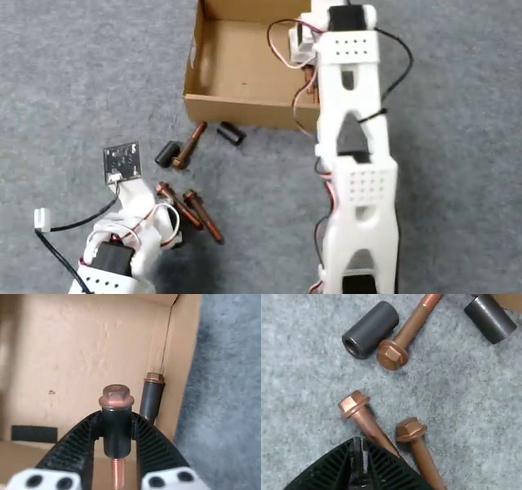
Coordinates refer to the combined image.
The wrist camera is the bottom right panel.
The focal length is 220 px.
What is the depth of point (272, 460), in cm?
11.8
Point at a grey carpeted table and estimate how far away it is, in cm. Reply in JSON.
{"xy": [279, 391], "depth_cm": 12.1}
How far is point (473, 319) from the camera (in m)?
0.149
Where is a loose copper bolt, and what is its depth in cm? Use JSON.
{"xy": [361, 415], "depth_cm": 12.1}
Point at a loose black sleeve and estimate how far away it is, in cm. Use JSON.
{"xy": [370, 328], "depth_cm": 12.3}
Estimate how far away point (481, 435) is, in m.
0.145
